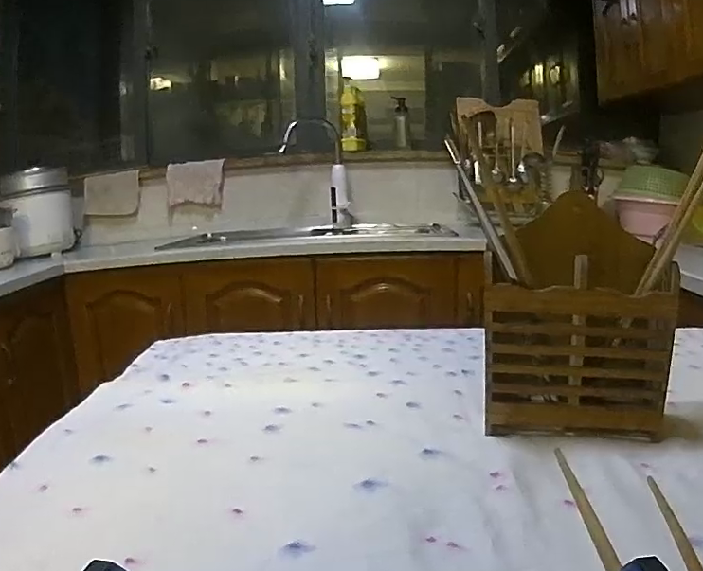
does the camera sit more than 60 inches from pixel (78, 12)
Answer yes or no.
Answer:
Yes
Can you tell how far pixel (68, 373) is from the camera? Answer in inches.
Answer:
58.4 inches
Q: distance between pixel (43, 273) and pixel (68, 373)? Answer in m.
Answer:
0.300 metres
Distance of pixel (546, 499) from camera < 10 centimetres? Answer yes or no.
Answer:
No
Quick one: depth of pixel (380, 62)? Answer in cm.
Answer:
205.7 centimetres
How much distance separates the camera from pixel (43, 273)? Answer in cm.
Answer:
137.1 centimetres
